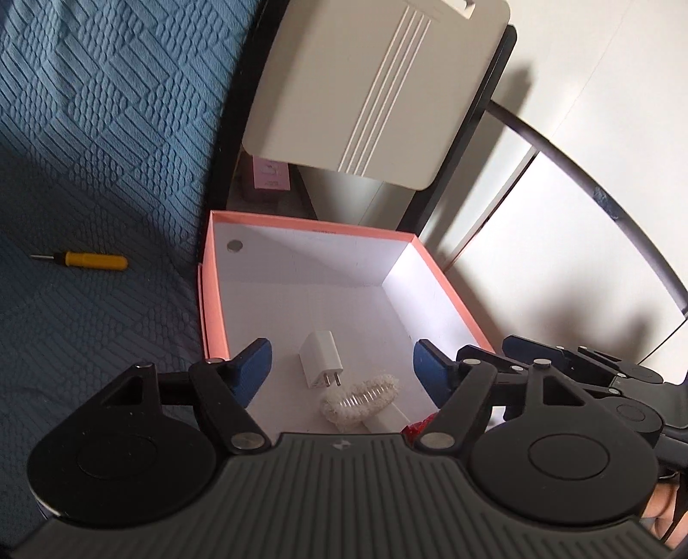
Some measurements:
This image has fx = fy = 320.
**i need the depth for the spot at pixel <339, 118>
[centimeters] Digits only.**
33.7

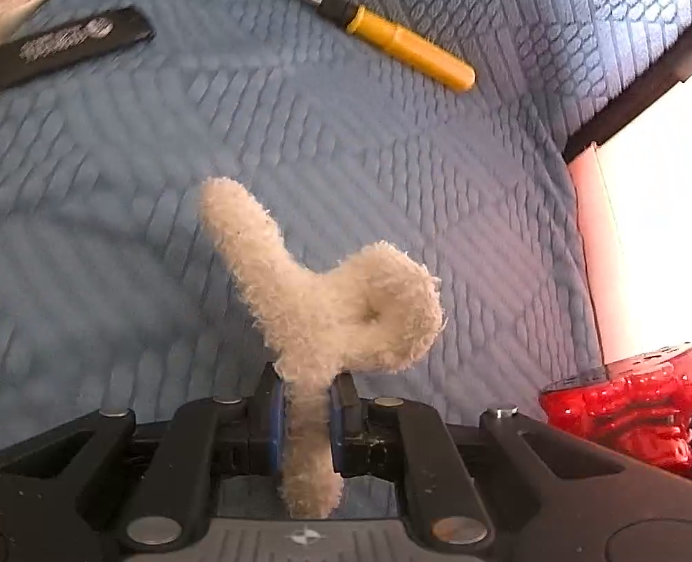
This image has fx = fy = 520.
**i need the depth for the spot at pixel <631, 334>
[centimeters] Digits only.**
27.8

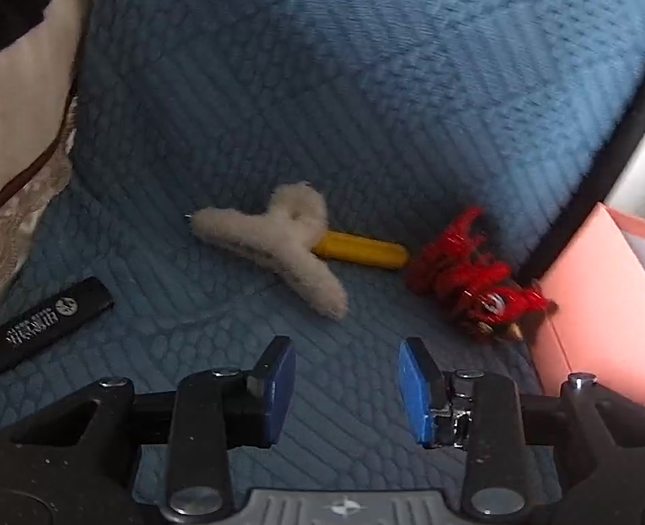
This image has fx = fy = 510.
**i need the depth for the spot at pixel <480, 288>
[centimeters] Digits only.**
32.5

